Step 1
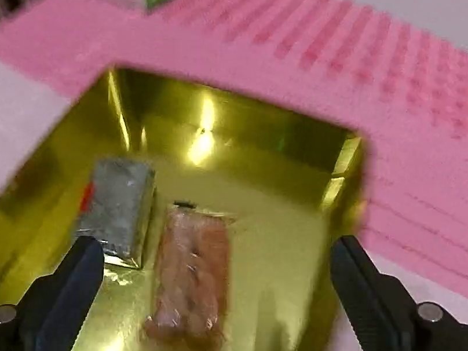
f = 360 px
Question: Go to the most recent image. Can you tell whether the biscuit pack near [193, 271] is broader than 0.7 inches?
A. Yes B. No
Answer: A

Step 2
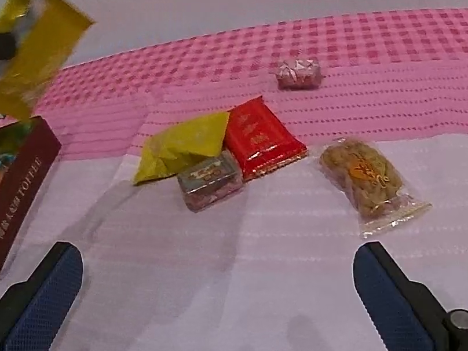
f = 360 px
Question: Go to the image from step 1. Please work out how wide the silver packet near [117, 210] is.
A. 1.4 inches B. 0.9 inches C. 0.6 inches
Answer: A

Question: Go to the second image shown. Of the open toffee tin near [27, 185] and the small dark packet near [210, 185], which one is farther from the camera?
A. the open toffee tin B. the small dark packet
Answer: A

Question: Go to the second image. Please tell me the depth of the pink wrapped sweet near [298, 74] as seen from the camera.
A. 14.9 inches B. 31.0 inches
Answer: A

